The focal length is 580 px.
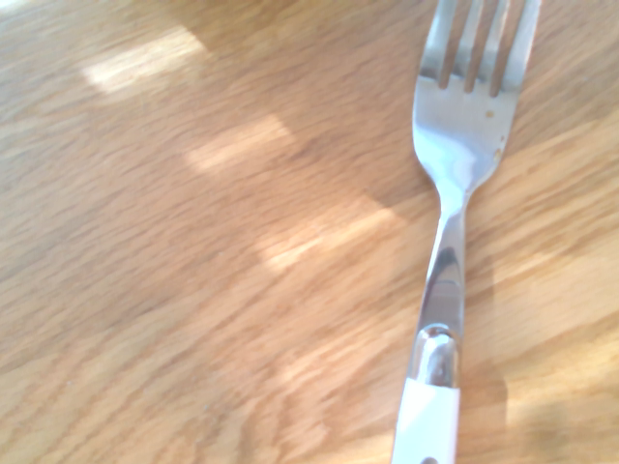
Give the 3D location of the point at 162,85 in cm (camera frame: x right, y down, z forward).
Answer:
(-4.1, -3.9, 16.4)

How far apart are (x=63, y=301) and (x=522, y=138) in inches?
5.23

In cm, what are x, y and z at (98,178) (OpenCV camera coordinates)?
(-5.8, -1.3, 16.2)

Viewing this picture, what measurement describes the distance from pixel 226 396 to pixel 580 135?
121mm

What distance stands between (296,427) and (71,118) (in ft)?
0.342

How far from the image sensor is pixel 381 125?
0.540ft

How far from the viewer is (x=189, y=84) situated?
165mm

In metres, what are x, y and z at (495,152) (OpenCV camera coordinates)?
(0.051, -0.020, 0.161)

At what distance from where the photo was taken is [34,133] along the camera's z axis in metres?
0.162

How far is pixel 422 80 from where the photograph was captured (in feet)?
0.543

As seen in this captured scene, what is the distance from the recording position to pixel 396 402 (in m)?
0.159

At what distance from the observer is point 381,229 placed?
0.531 feet

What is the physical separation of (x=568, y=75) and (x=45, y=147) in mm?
146

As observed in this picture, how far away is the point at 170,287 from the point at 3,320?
4.5cm

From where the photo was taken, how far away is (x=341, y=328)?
0.160 m

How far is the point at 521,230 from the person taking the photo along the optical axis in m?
0.162

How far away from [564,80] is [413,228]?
59 mm

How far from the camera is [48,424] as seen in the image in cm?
15.6
